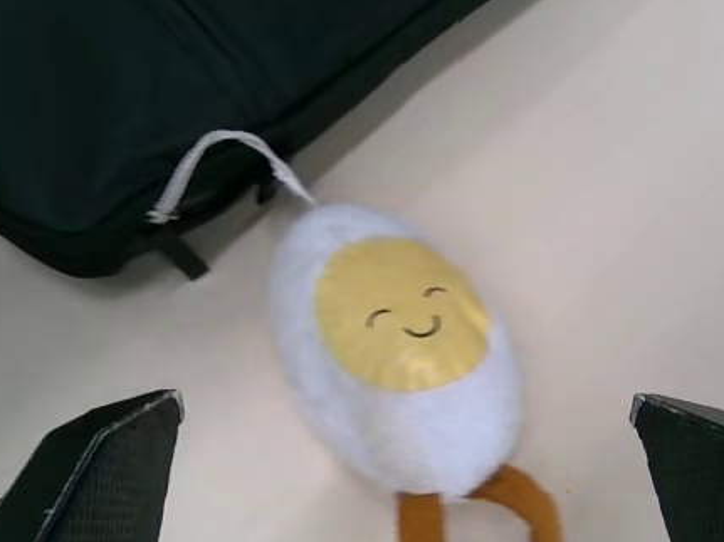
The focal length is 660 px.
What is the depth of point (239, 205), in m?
0.21
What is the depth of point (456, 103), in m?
0.23
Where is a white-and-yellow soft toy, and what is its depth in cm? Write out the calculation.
Position in the image: (397, 358)
Edges: (300, 402), (477, 292)
Apparent size = sqrt((477 - 300)^2 + (402 - 292)^2) = 208 px
Actual size ≈ 5.9 cm
Distance from the camera = focal length * actual size / apparent size = 660 * 5.9 / 208 = 18.7 cm
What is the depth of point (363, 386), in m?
0.18
